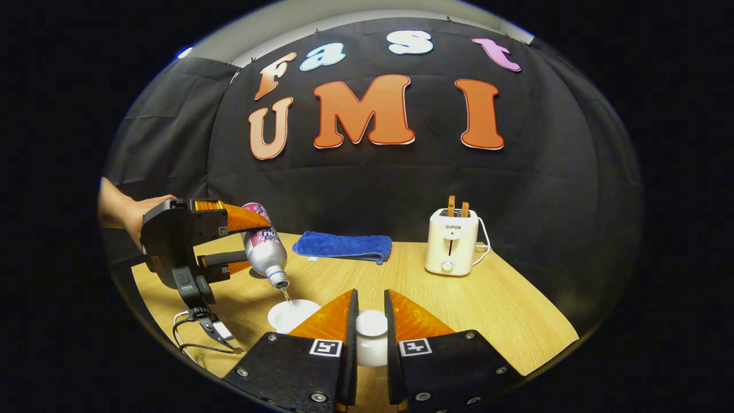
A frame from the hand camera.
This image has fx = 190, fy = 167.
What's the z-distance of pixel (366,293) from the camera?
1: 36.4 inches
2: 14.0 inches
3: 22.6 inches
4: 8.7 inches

2

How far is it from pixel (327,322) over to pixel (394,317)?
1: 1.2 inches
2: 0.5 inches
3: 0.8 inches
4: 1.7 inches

4

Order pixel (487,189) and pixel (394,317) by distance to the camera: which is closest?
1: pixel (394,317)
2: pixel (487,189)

1

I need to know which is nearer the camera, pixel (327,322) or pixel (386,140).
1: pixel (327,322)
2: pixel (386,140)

1

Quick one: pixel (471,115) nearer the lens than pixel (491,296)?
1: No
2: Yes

1

